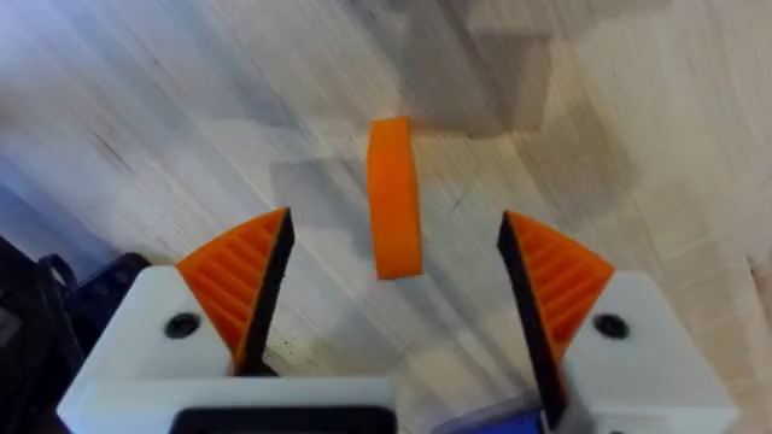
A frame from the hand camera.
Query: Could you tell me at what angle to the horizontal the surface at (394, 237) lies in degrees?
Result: 29
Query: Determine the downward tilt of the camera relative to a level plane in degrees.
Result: 58
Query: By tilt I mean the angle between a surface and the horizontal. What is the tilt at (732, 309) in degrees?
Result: 0
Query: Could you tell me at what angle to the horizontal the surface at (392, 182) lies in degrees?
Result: 50
